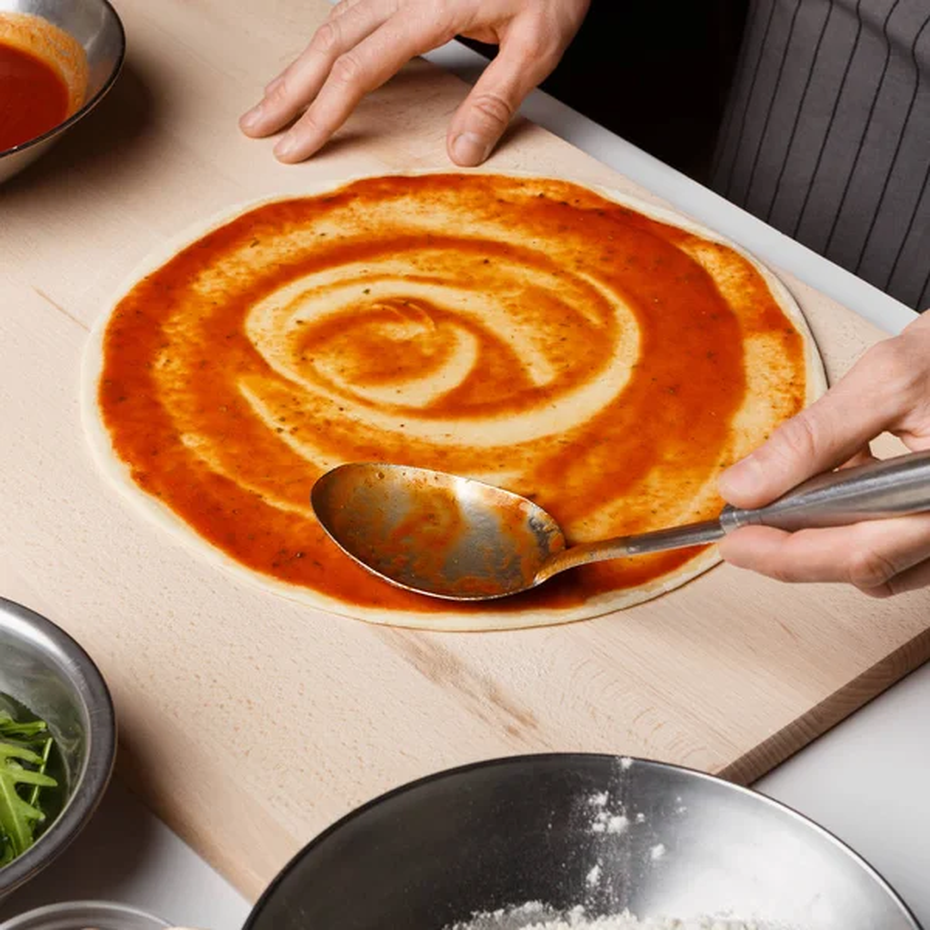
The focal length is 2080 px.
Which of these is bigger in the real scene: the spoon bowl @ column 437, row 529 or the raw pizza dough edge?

The raw pizza dough edge

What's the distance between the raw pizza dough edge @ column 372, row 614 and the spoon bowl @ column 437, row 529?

About 1.9 inches

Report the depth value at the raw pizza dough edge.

About 30.8 inches

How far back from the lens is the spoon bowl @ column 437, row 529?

About 31.8 inches

